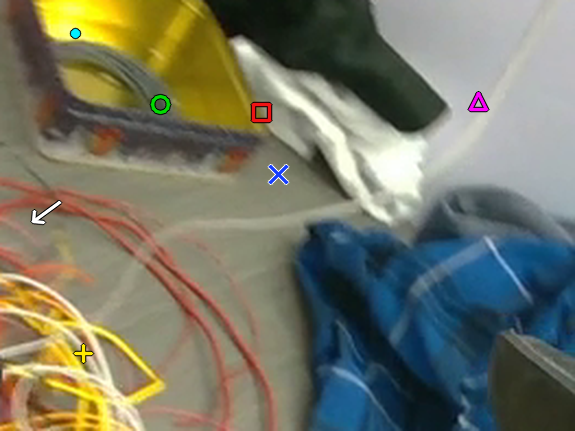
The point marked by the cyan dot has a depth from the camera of 695 mm.
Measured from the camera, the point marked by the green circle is 669 mm away.
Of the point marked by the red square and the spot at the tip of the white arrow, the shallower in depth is the spot at the tip of the white arrow.
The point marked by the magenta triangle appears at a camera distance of 791 mm.
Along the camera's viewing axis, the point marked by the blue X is 723 mm out.
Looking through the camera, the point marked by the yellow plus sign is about 446 mm away.
